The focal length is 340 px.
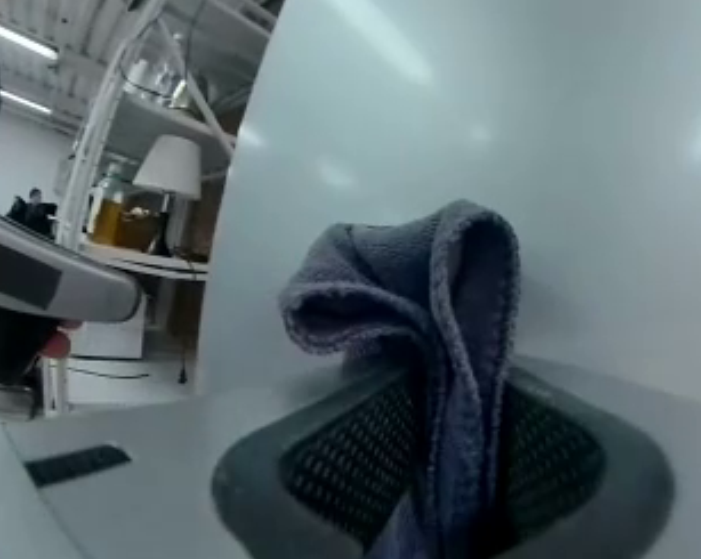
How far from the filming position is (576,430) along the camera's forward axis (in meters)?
0.067

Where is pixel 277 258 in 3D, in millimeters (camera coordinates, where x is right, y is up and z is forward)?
(-43, 11, 211)

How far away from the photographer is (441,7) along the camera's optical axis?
139mm

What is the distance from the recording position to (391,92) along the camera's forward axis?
0.158 m

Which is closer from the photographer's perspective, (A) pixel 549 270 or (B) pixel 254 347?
(A) pixel 549 270

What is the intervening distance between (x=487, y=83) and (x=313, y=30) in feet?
0.537

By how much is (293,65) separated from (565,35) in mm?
196

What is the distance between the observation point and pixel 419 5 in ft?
0.491

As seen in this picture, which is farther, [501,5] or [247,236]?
[247,236]

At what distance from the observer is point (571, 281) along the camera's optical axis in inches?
3.97

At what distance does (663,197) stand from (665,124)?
0.027 m

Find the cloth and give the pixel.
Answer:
(423, 343)

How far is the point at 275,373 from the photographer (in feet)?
0.674

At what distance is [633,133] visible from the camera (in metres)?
0.083

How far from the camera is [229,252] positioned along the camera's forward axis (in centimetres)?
25.2

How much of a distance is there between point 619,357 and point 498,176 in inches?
3.06

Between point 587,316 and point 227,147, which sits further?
point 227,147

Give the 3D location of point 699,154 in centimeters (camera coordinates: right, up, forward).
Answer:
(10.9, 3.3, 6.8)
